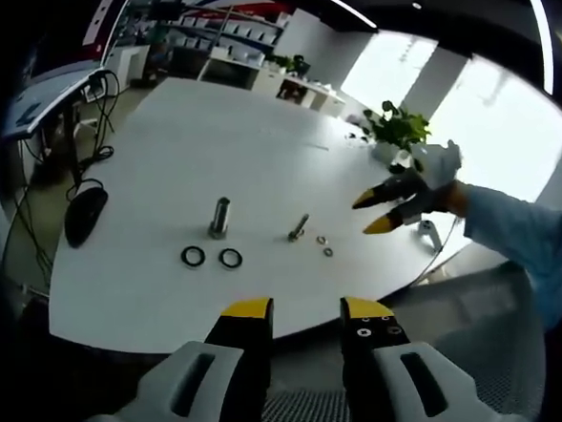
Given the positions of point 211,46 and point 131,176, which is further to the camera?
point 211,46

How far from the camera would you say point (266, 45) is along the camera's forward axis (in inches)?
148.59

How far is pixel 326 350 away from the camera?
0.235 meters

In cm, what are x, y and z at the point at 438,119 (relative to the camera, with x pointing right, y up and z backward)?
(244.4, 145.2, -222.8)

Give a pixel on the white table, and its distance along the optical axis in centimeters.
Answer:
(176, 148), 42.0 centimeters

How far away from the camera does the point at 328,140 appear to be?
0.858 meters

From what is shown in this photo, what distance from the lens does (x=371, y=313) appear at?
0.259 ft

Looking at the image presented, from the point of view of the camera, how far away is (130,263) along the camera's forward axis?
215mm

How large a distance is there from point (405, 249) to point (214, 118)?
718 mm

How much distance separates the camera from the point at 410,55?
2.351 metres

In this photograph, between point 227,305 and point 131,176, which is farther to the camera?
point 131,176

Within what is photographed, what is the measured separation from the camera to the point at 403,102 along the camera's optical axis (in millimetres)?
2717

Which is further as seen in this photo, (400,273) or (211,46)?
(211,46)

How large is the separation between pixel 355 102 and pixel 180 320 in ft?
15.094

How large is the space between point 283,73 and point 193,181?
337.8 centimetres

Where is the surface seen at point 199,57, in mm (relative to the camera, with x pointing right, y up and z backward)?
(-1932, 3402, -3322)

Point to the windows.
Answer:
(482, 100)

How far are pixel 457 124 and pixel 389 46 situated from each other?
2.220m

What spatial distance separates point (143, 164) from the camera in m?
0.344
